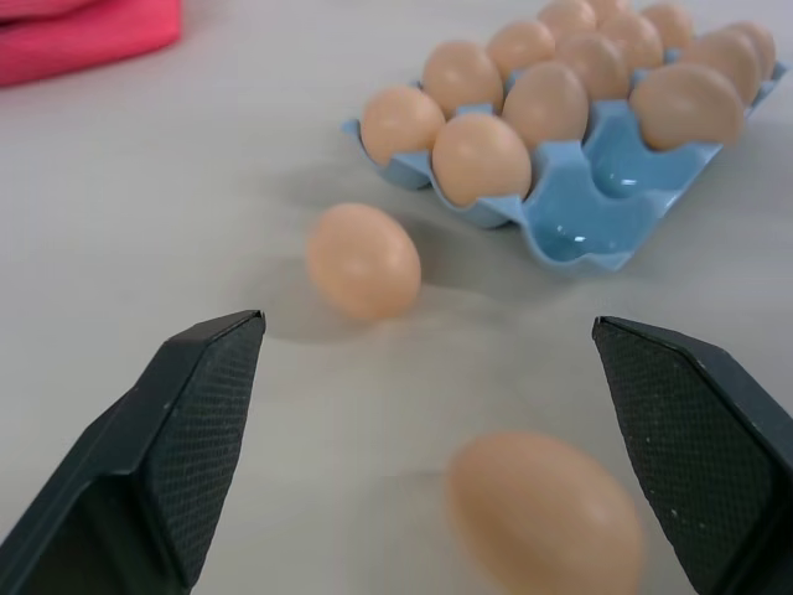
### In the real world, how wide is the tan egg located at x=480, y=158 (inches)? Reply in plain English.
That'd be about 1.5 inches.

